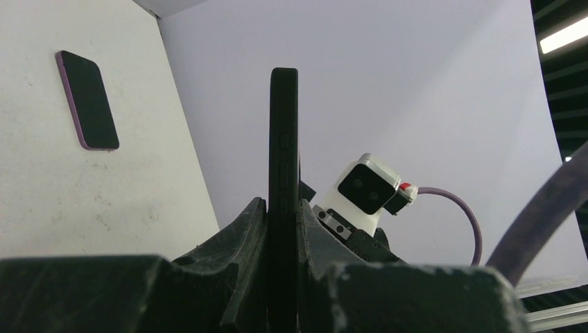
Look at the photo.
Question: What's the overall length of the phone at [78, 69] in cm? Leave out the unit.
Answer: 14.7

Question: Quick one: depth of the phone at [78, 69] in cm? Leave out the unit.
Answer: 44.2

